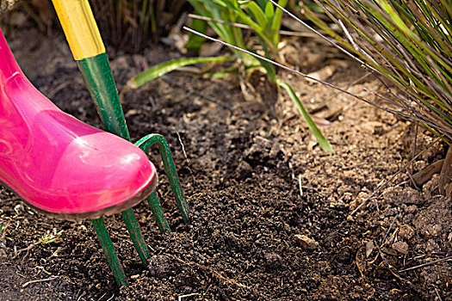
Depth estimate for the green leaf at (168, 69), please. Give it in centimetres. 140.3 centimetres
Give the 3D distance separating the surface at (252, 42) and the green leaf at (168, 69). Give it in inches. 8.5 inches
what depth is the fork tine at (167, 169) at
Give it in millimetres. 1143 millimetres
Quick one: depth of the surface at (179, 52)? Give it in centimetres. 159.2 centimetres
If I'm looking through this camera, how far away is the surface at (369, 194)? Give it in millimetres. 1187 millimetres
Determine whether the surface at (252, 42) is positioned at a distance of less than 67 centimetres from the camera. No
